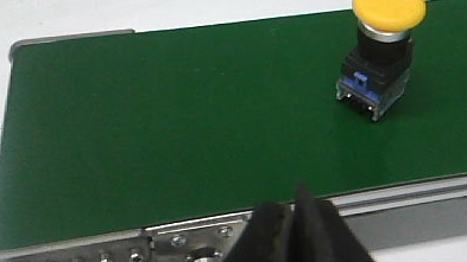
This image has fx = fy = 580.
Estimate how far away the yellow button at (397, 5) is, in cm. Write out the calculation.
Actual size ~ 3.6 cm
Opposite edges: (353, 5), (426, 5)
Apparent size = 426 - 353 = 73 px
Distance from the camera = focal length * actual size / apparent size = 580 * 3.6 / 73 = 28.6 cm
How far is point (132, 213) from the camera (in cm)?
29.9
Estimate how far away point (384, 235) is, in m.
0.368
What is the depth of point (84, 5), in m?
0.511
